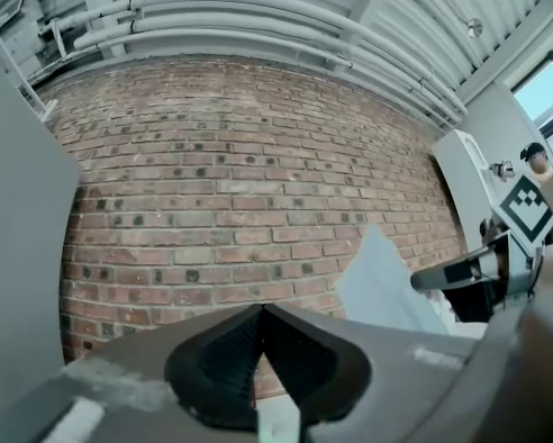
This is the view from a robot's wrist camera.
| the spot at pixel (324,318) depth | 8.7 centimeters |
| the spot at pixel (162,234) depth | 44.5 centimeters |
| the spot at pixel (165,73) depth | 65.5 centimeters |
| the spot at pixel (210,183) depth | 53.9 centimeters |
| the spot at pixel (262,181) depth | 59.8 centimeters |
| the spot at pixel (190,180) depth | 52.2 centimeters |
